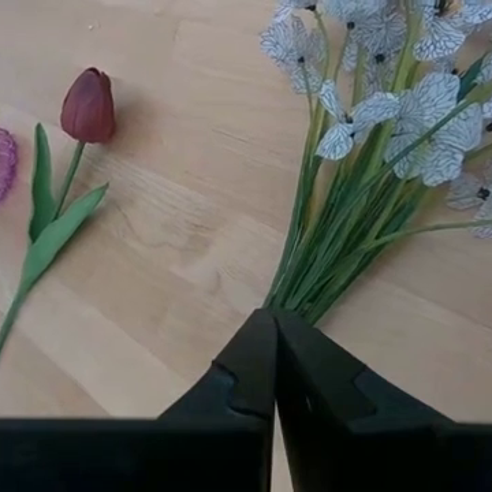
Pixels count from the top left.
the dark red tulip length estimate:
44 mm.
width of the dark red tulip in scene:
29 mm.
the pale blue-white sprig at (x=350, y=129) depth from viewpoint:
158 mm.
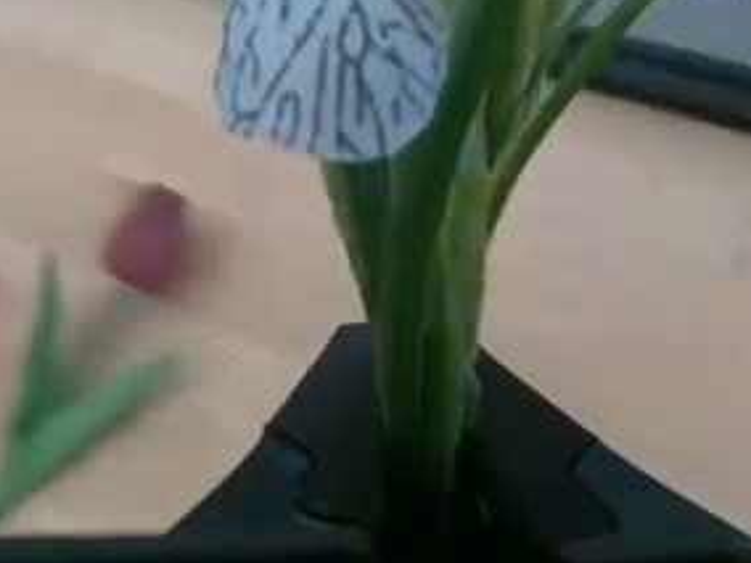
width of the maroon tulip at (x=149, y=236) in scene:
31 mm.
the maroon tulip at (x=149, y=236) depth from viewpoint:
352 mm.
